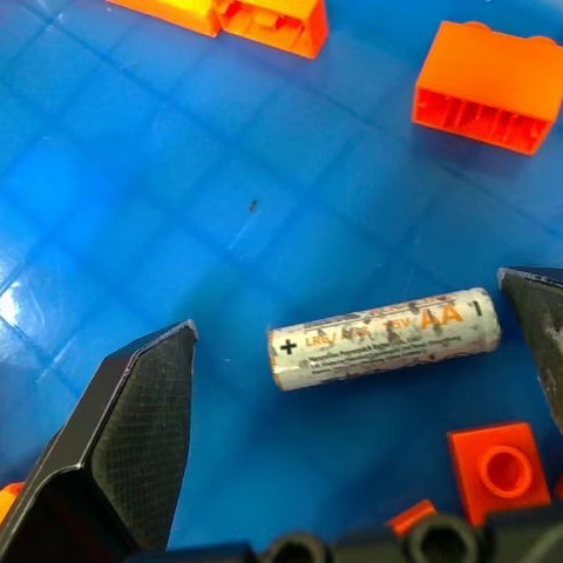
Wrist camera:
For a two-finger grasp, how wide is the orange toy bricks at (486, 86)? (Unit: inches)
1.2 inches
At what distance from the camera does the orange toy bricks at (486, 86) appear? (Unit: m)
0.105 meters
